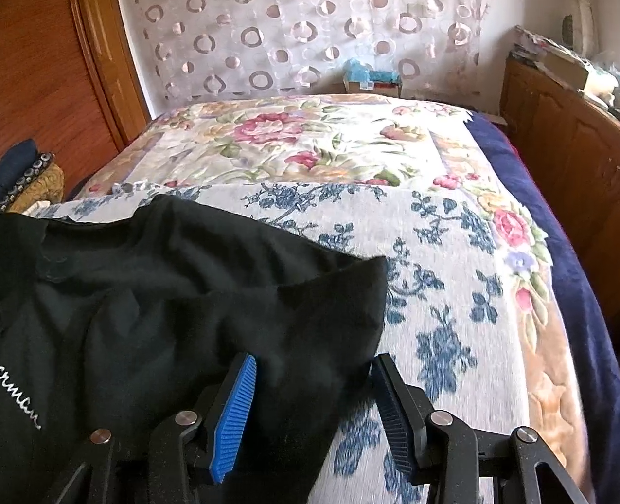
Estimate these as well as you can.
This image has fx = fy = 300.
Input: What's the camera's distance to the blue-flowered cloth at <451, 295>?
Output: 13.5 centimeters.
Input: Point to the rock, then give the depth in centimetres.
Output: No rock visible.
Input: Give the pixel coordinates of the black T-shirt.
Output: <131, 304>
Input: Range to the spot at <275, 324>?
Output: 12.9 centimeters.
